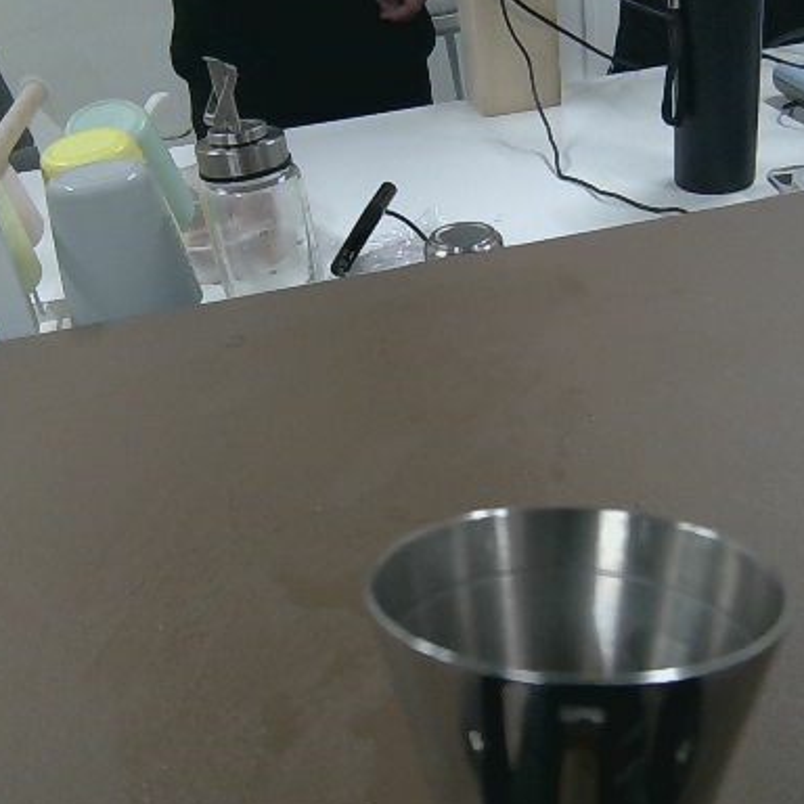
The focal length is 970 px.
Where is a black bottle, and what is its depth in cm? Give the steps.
Pixel: (712, 88)
Endpoints: (671, 44), (760, 48)
Span in pixels = sqrt((760 - 671)^2 + (48 - 44)^2) = 89 px
Physical span: about 7.2 cm
Distance from the camera = focal length * physical span / span in pixels = 970 * 7.2 / 89 = 78.5 cm
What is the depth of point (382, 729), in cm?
26.6
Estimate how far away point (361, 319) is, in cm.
47.6
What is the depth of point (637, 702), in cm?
15.8
